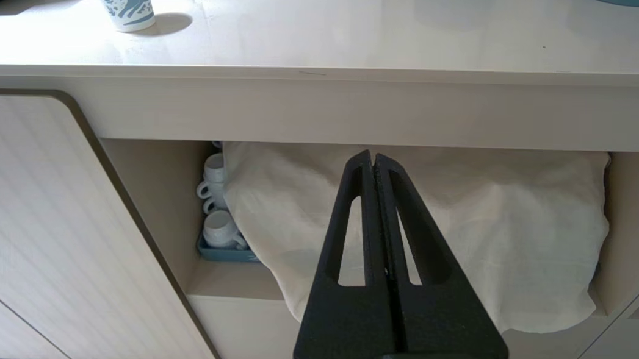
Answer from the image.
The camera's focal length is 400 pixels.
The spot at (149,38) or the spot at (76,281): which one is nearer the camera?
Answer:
spot at (149,38)
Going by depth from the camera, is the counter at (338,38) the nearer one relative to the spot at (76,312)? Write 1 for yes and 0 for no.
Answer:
1
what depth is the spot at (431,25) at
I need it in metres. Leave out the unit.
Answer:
0.499
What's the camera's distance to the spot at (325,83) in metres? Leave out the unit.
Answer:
0.443
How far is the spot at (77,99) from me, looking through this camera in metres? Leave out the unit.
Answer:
0.504
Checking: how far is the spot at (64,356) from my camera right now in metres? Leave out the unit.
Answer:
1.106
